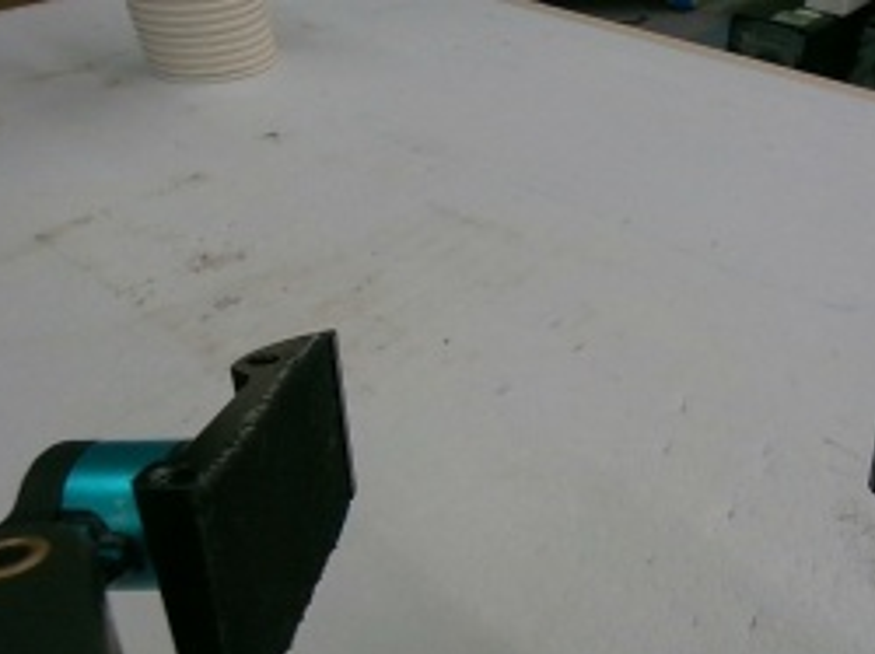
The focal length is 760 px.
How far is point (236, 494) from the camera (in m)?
0.076
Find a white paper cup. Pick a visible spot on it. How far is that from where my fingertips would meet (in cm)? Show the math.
Where the fingertips would meet: at (612, 463), depth ≈ 11.2 cm
White paper cup: at (204, 36), depth ≈ 41.0 cm
Forward = object depth − fingertip depth = 41.0 − 11.2 = 29.8 cm
Right of the fingertips ≈ -19.7 cm
Down from the fingertips ≈ -21.4 cm
Total distance = √(forward² + right² + down²) = √(29.8² + (-19.7)² + (-21.4)²) = 41.6 cm
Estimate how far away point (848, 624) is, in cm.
17.9
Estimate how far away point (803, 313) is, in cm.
26.9
